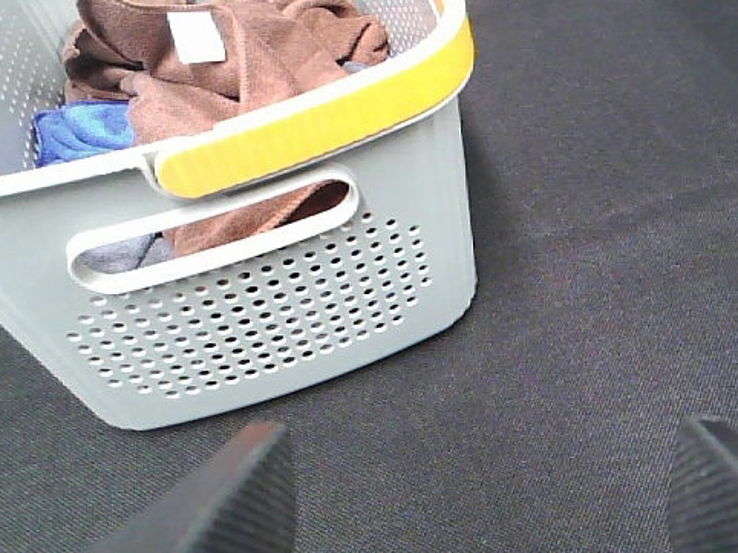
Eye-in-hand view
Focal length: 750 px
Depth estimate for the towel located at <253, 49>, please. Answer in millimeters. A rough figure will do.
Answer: ~463 mm.
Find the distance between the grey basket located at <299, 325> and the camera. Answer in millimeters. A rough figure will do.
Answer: ~384 mm.
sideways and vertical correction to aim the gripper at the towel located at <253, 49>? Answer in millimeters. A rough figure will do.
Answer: Left 132 mm, then up 37 mm.
